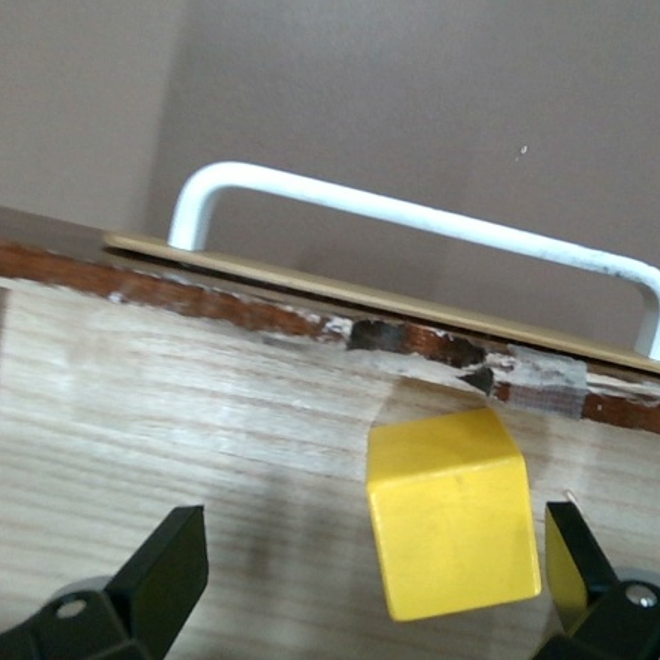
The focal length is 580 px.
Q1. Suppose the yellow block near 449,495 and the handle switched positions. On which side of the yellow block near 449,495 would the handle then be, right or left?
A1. Right.

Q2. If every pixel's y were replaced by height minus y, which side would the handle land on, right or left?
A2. Left.

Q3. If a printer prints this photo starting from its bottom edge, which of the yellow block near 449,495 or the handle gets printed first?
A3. The yellow block.

